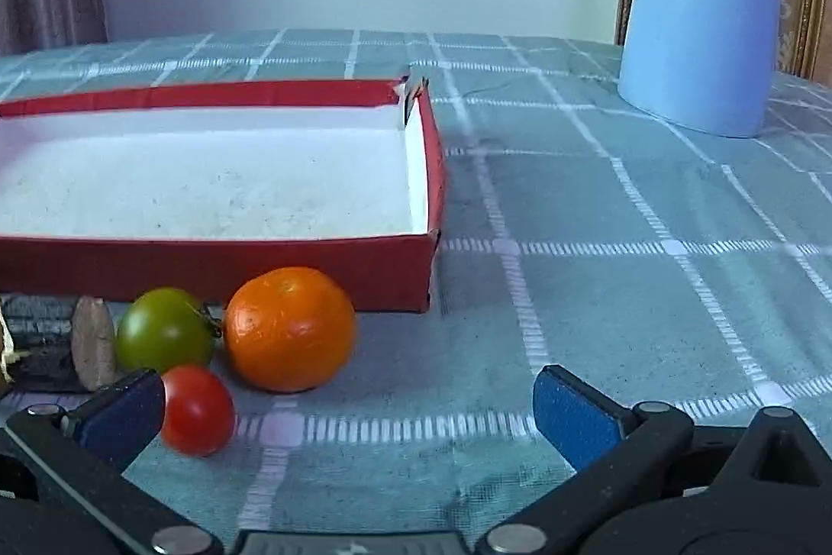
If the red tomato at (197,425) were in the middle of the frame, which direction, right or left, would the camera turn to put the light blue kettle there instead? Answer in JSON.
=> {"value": "right"}
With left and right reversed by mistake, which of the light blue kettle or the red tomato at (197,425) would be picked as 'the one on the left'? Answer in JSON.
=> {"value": "the light blue kettle"}
